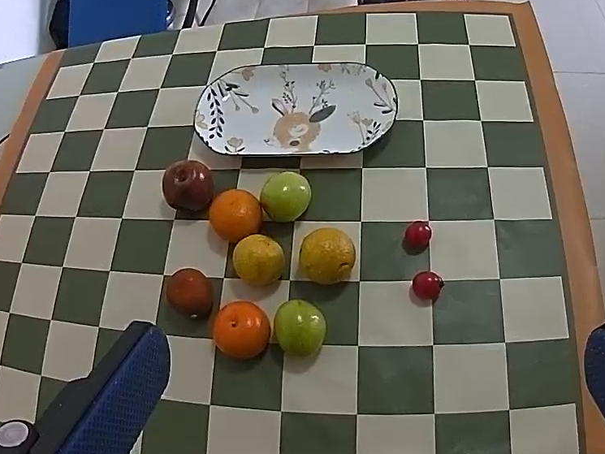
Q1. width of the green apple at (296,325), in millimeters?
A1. 55 mm

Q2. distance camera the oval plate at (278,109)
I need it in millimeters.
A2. 687 mm

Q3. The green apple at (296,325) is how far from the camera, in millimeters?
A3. 492 mm

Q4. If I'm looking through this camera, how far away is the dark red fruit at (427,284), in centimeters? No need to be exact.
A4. 54 cm

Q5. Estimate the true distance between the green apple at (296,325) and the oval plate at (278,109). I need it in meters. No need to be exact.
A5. 0.32 m

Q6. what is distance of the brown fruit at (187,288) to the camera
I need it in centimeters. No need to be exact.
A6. 51 cm

